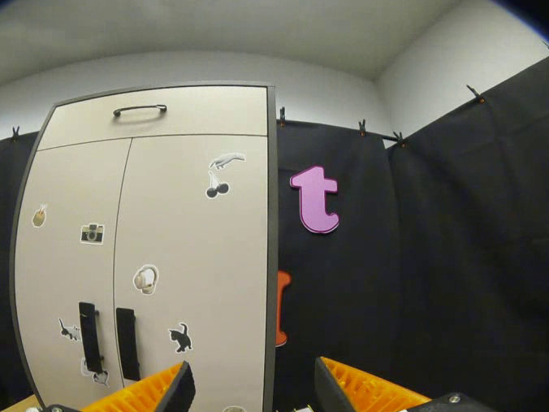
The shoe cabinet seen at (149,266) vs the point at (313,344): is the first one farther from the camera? Nope.
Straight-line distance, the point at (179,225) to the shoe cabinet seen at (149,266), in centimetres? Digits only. 9.1
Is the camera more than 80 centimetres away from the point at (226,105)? Nope.
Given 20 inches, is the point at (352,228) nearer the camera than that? Nope.
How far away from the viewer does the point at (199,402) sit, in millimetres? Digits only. 313
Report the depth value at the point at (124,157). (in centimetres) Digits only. 43.0
